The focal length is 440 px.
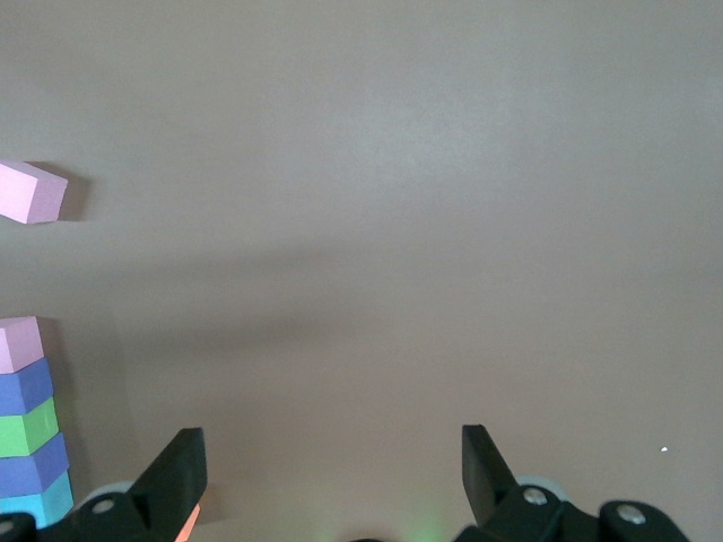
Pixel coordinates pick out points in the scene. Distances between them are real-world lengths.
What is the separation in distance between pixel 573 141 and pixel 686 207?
19.7 cm

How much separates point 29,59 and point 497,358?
29.69 inches

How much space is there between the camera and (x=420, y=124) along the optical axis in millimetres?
590

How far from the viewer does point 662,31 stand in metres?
0.578

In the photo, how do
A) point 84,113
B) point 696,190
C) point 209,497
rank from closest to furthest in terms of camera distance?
1. point 84,113
2. point 696,190
3. point 209,497

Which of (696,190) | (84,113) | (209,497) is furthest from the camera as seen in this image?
(209,497)

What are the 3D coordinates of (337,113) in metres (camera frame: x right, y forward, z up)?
(-0.036, 0.583, 0.213)

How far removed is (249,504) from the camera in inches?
27.08

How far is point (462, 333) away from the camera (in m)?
0.648

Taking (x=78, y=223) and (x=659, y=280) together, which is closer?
(x=78, y=223)

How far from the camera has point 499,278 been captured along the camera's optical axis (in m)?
0.635

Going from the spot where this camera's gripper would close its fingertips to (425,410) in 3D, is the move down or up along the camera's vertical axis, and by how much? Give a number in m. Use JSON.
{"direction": "down", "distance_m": 0.151}

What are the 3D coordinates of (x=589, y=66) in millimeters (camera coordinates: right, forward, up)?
(303, 584, 279)

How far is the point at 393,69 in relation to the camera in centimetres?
57.6

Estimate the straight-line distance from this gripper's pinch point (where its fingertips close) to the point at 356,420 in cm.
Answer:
53.0

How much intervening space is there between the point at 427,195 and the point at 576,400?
396 millimetres

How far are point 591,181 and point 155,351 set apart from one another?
67.2cm

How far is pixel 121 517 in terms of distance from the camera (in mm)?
99

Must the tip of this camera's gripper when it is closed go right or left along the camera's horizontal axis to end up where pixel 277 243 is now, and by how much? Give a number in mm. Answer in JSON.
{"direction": "left", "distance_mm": 111}

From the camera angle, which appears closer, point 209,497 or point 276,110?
point 276,110

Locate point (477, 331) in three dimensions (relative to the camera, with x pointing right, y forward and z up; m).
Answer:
(0.168, 0.649, -0.087)

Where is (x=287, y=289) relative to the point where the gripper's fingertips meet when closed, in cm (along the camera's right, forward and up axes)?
(-9.8, 46.1, 3.6)

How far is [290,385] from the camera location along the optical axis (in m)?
0.653

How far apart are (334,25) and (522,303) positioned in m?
0.462

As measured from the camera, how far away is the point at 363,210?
609 millimetres

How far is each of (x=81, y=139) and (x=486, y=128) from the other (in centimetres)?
54.3

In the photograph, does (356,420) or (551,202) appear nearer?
(551,202)
